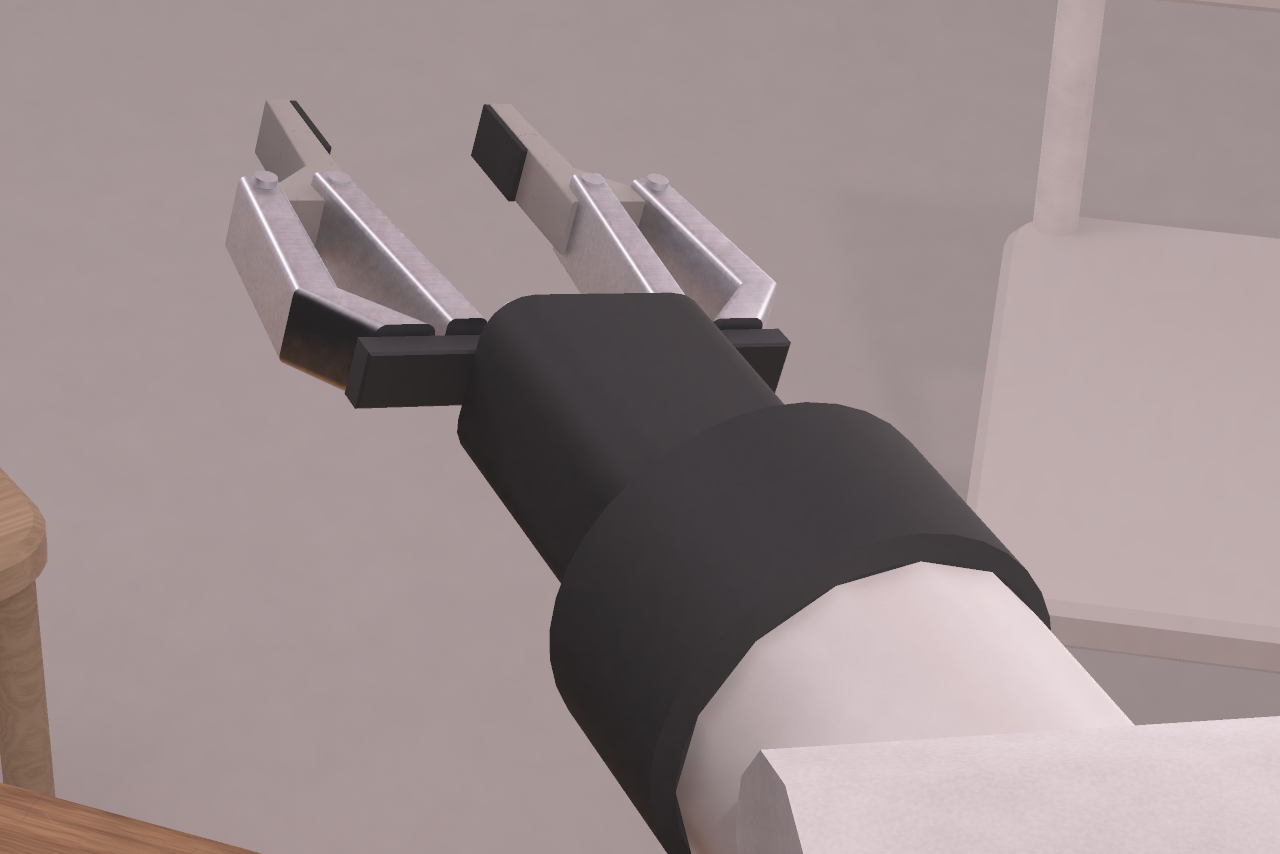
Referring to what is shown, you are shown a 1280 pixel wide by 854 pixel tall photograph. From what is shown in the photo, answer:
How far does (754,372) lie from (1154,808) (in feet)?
0.508

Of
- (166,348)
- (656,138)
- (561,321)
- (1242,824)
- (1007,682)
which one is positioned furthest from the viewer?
(656,138)

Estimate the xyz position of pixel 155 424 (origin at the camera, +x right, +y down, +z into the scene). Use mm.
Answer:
(-395, -2, 2622)

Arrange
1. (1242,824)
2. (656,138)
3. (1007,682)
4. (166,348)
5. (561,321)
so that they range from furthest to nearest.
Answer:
(656,138), (166,348), (561,321), (1007,682), (1242,824)

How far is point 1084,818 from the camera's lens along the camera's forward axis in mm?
432

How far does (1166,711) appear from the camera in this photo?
7.715ft

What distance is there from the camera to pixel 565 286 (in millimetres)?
2821

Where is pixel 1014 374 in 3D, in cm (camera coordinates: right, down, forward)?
(21.8, -3.1, 187.2)

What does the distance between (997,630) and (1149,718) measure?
1.898 meters

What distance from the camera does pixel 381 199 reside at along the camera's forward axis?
2938 millimetres

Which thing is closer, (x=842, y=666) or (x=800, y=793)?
(x=800, y=793)

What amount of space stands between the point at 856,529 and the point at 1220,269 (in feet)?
5.006

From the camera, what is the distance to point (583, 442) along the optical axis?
540 mm

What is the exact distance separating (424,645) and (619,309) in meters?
1.832

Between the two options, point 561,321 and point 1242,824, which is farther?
point 561,321

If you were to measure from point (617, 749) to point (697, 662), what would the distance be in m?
0.028

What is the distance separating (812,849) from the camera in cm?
42.5

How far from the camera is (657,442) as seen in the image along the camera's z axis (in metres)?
0.535

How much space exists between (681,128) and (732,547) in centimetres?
259.1

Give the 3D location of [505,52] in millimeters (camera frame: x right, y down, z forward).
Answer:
(-133, -371, 3187)

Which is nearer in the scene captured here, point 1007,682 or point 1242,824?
point 1242,824

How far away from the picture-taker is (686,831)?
0.502m

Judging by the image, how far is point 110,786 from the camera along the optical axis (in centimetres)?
224.6
